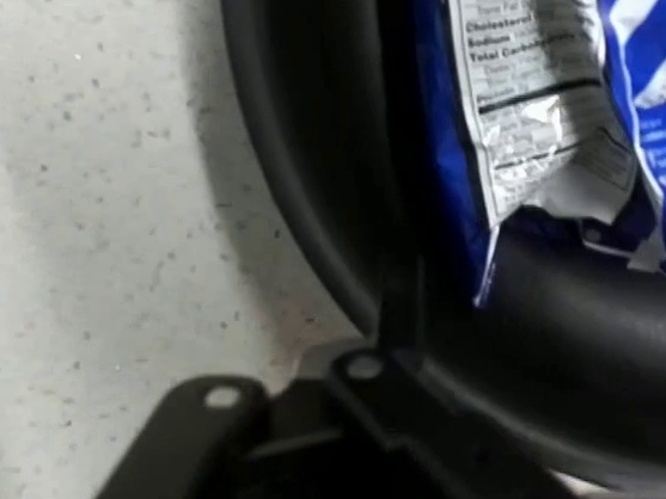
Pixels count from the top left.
Q1. Are the camera and pixel (57, 393) less than 47 centimetres apart? Write 1 for yes and 0 for no.
A1. 1

Q2. I need the actual distance from pixel (57, 393) to pixel (625, 432), not the on-screen one. Measure in centimetres. Just the number.
A2. 18.3

Q3. Where along the depth axis is pixel (625, 432), counting from the camera, in centimetres? Just the number.
A3. 24.2

Q4. How far is pixel (242, 275) from where the picture was taken, in centimetres? Just the number.
A4. 28.1

